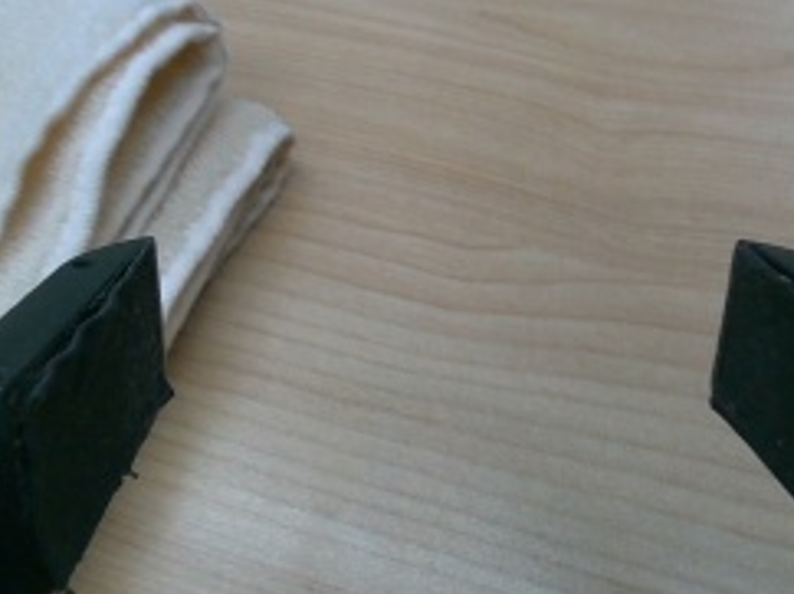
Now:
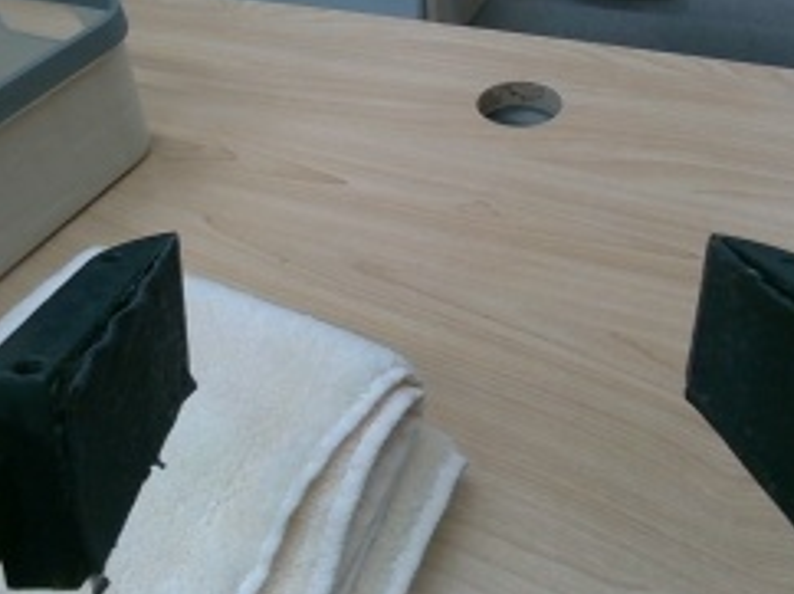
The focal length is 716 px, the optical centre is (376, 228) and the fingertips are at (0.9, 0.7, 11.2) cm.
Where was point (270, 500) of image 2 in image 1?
[8, 155]
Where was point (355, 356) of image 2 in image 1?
out of view
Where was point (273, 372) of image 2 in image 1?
[21, 19]
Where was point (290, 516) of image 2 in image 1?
[28, 165]
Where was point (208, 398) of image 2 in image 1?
out of view
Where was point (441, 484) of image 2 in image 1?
[254, 151]
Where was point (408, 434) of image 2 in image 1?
[201, 86]
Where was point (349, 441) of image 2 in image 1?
[108, 74]
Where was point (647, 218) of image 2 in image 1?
out of view
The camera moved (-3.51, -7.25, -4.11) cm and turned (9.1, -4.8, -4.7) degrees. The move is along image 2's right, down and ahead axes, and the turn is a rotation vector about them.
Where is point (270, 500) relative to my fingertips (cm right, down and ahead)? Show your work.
In image 1: (8, 155)
Lens distortion: small
Without the rotation = (8, 155) rotated by (-9.1, 4.8, 4.7) degrees = (85, 243)
Shift in y = 243 − 500 = -257 px
Pixels from centre = 243 − 228 = 15 px
Depth = (focal length × move down − pixels from centre × move ahead) ÷ shift = (716 × (-7.25) − 15 × (-4.11)) ÷ (-257) = (-5191 − (-61.65)) ÷ (-257) = -5129.35 ÷ (-257) = 20.0 cm
Right of the camera = (x − centre x) × depth ÷ focal length = (270 − 376) × 20.0 ÷ 716 = -3.0 cm
Down from the camera = (y − centre y) × depth ÷ focal length = (500 − 228) × 20.0 ÷ 716 = 7.6 cm
From the fingertips = (right, down, depth) − fingertips = (-3.0, 7.6, 20.0) − (0.9, 0.7, 11.2) = (-3.9, 6.9, 8.8) cm
Between the fingers? no
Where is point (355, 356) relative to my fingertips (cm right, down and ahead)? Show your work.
In image 1: out of view, so can't triangulate
Estimated depth ≈ 22.1 cm
Right of the camera = (x − centre x) × depth ÷ focal length = (355 − 376) × 22.1 ÷ 716 = -0.6 cm
Down from the camera = (y − centre y) × depth ÷ focal length = (356 − 228) × 22.1 ÷ 716 = 4.0 cm
From the fingertips = (right, down, depth) − fingertips = (-0.6, 4.0, 22.1) − (0.9, 0.7, 11.2) = (-1.5, 3.3, 10.9) cm
Between the fingers? no
